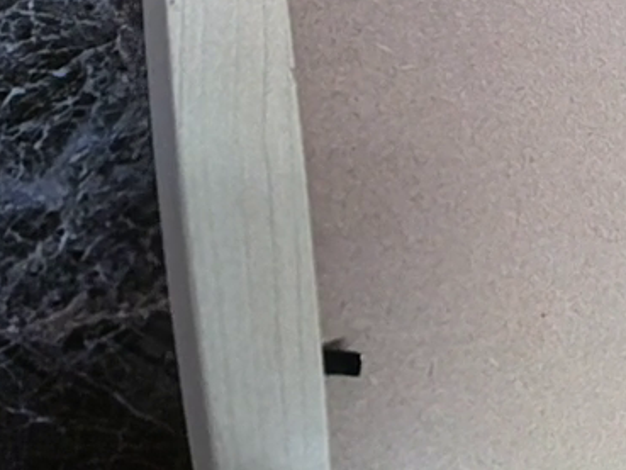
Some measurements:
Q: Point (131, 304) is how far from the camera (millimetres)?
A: roughly 98 mm
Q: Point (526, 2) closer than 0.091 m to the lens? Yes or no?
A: no
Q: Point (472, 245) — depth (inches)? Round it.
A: roughly 4 in
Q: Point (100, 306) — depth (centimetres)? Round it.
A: roughly 10 cm
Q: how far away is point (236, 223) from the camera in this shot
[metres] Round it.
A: roughly 0.08 m
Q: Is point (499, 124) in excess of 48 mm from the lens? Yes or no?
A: yes
